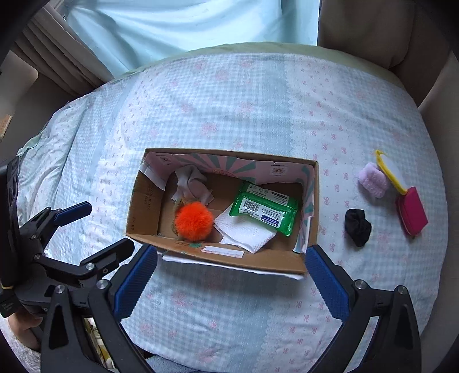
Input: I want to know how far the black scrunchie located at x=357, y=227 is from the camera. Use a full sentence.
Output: The black scrunchie located at x=357, y=227 appears at a camera distance of 255 mm.
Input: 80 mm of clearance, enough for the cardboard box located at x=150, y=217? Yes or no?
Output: No
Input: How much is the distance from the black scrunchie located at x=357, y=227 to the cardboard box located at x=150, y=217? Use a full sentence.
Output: Taking depth into account, the black scrunchie located at x=357, y=227 and the cardboard box located at x=150, y=217 are 408 mm apart.
